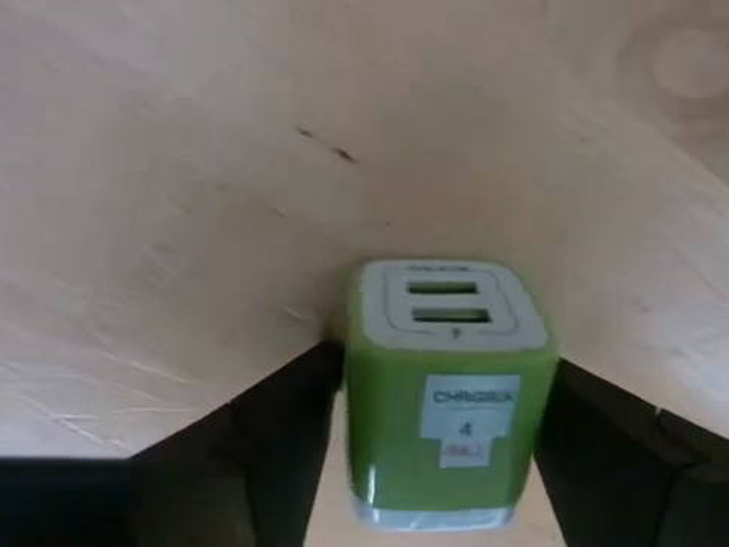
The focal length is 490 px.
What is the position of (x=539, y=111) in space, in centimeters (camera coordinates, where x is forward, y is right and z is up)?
(7.9, 2.8, 2.6)

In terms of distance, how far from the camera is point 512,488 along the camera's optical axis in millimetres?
84

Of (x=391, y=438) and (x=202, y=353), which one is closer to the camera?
(x=391, y=438)

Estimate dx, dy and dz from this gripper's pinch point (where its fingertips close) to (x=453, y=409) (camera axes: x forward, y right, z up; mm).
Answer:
(-32, 1, -1)

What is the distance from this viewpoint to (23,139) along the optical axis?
0.270 ft

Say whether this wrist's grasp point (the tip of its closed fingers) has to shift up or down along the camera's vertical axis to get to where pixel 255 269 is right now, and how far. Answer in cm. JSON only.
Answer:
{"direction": "up", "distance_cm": 2.1}

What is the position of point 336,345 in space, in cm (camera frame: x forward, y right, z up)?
(10.0, -0.6, -1.5)

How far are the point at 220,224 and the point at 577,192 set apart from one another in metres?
0.06

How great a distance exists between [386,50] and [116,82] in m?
0.04

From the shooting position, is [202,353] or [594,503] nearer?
[594,503]

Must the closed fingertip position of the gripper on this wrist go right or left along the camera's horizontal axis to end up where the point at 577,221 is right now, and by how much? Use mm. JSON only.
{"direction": "right", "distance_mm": 25}

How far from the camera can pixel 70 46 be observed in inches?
2.98

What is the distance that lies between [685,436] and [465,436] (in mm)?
31

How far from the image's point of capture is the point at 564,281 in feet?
0.31

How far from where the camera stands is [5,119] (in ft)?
0.27

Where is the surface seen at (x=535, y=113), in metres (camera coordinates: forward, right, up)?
(0.079, 0.028, 0.026)

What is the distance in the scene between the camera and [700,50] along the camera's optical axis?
7.4 cm

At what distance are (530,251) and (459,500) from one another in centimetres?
4.6

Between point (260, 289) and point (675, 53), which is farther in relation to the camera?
point (260, 289)

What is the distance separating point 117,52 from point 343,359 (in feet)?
0.21

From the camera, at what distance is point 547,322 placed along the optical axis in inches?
3.16

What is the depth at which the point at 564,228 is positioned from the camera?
0.09 m

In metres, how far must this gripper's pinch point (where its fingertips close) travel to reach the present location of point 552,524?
0.06

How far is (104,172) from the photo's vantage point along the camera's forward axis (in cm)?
8.5
